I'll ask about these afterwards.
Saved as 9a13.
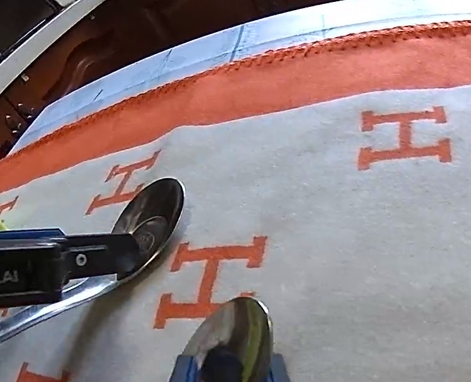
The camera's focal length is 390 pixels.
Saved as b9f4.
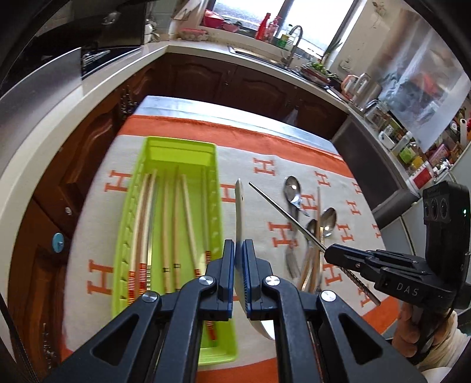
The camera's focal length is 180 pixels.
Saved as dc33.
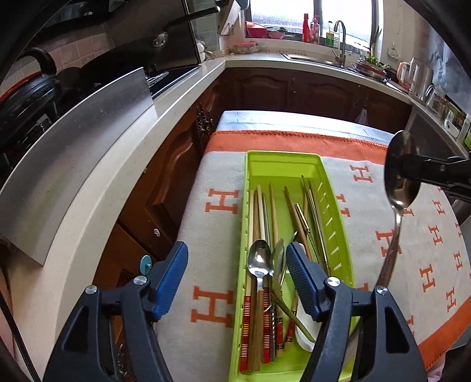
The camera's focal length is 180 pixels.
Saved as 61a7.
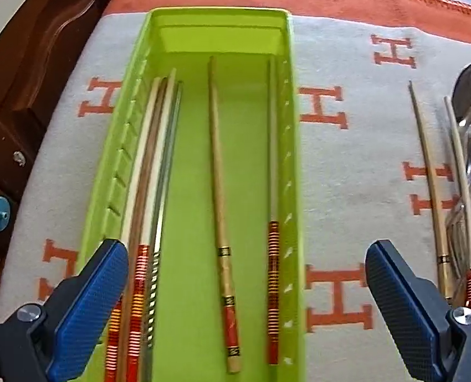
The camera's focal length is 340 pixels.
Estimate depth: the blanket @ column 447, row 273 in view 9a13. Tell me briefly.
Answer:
0.121 m.
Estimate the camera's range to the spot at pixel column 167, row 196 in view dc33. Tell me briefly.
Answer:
0.365 m from the camera.
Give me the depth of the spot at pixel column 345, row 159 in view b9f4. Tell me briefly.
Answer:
The camera is 0.923 m from the spot at pixel column 345, row 159 in view b9f4.
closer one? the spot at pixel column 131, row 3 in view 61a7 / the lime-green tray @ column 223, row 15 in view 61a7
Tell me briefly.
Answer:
Going with the lime-green tray @ column 223, row 15 in view 61a7.
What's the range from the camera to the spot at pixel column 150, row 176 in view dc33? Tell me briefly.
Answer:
Close to 0.287 m.
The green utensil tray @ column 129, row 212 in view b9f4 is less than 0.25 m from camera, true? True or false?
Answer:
true
